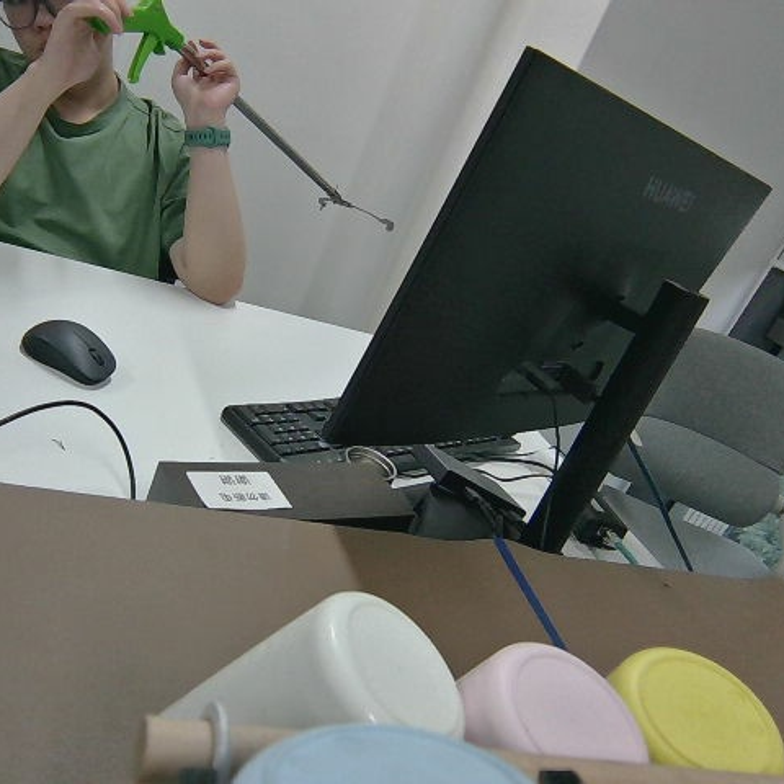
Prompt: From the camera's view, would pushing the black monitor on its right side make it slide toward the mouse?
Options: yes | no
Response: yes

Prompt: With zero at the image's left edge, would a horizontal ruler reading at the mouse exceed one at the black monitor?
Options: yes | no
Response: no

